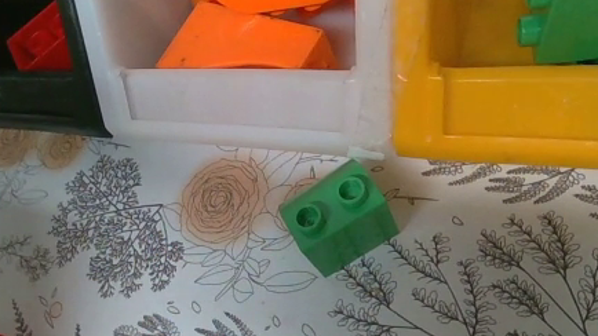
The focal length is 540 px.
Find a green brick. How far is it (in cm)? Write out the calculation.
Position in the image: (339, 216)
Endpoints: (298, 245), (380, 192)
Size in pixels = √((380 - 298)² + (245 - 192)²) = 98 px
True size ≈ 3.1 cm
Depth = focal length · true size / size in pixels = 540 · 3.1 / 98 = 17.1 cm
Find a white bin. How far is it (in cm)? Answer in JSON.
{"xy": [233, 105], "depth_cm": 19.6}
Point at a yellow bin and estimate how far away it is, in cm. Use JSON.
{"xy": [564, 105], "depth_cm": 14.6}
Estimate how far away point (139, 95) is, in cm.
21.5
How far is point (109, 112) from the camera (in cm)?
22.4
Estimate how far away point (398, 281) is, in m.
0.186
